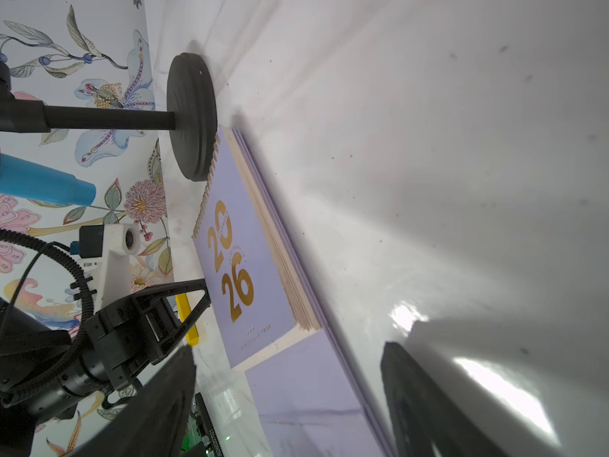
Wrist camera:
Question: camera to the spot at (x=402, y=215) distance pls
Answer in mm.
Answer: 92 millimetres.

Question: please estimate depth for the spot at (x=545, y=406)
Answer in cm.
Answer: 7.1 centimetres.

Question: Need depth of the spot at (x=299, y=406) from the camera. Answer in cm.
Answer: 16.7 centimetres.

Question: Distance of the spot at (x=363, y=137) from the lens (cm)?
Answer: 9.9 centimetres.

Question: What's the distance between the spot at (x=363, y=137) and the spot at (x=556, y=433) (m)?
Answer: 0.095 metres.

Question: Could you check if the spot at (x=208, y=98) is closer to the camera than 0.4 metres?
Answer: Yes.

